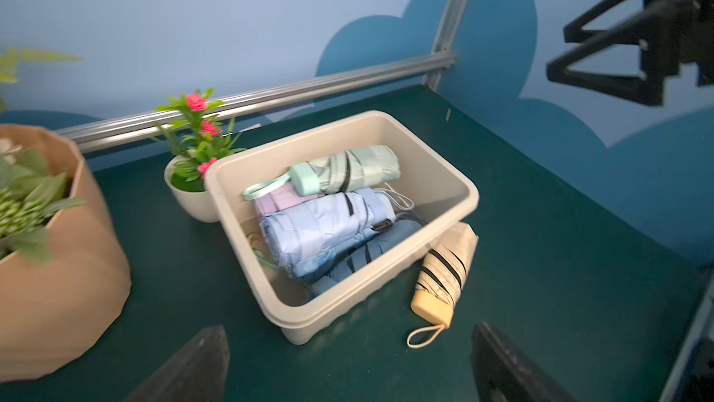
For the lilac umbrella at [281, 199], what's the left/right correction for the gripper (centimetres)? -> Approximately 8.1 centimeters left.
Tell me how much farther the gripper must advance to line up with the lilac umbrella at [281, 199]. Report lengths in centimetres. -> Around 23.4 centimeters to go.
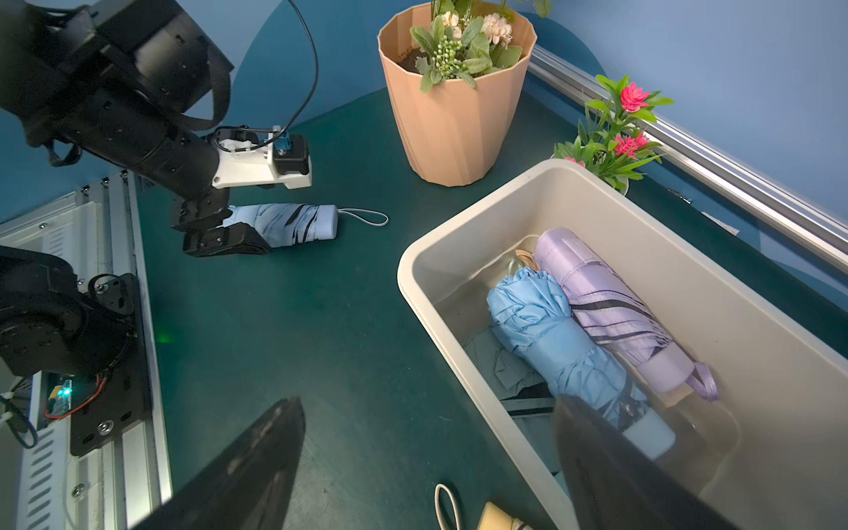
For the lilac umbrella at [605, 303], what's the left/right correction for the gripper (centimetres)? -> Approximately 16.0 centimeters right.
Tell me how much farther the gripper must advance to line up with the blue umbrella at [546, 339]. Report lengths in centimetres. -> Around 14.8 centimeters to go.
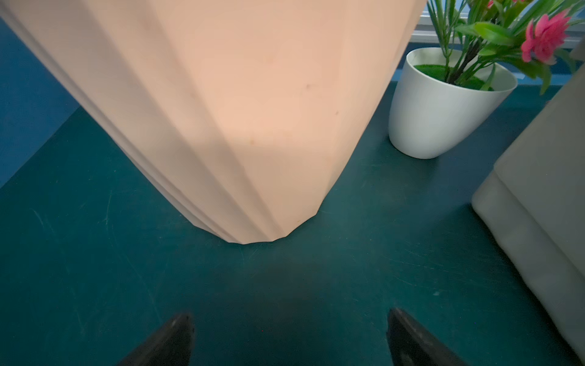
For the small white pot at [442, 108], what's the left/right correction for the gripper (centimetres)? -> Approximately 13.9 centimeters right.
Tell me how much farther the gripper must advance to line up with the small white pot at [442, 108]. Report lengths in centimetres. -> Around 13.7 centimeters to go.
